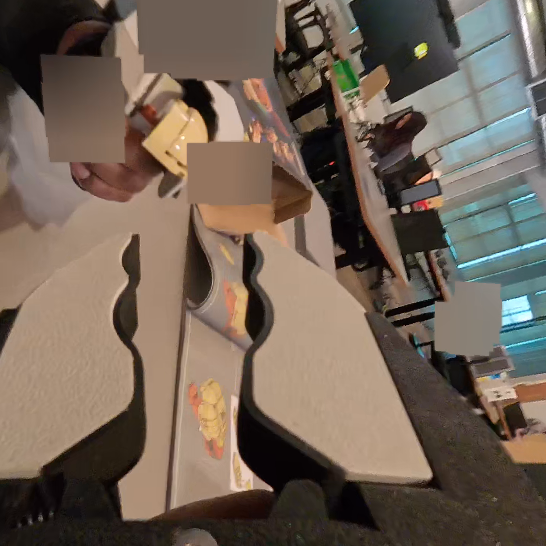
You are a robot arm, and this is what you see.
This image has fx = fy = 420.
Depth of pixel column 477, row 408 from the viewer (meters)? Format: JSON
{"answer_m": 4.610}

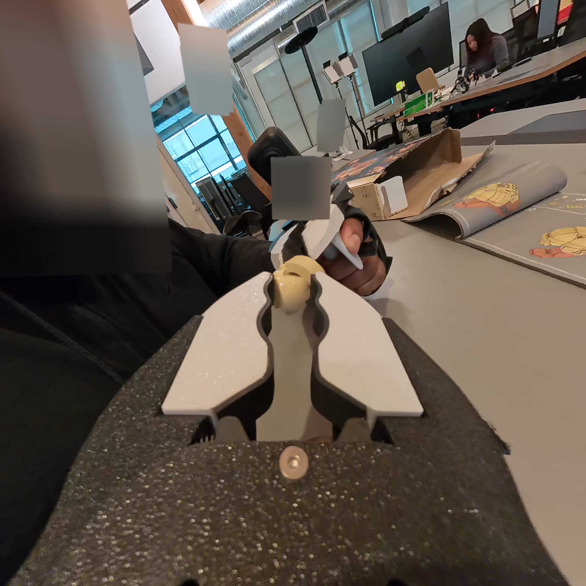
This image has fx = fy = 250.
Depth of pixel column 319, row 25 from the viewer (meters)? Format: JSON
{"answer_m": 4.521}

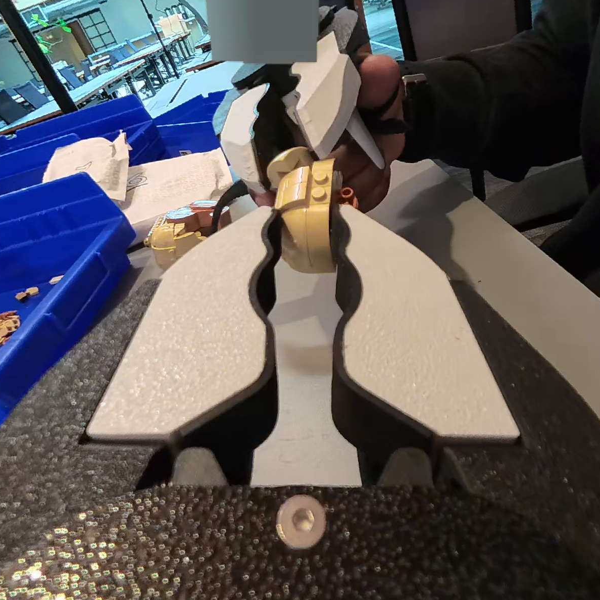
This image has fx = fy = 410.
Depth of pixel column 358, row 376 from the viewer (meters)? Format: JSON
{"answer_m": 0.074}

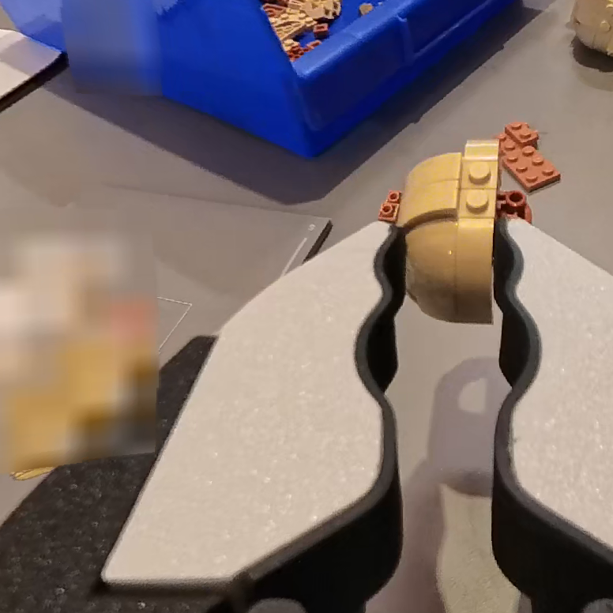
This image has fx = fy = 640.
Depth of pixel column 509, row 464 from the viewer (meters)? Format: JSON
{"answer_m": 0.072}

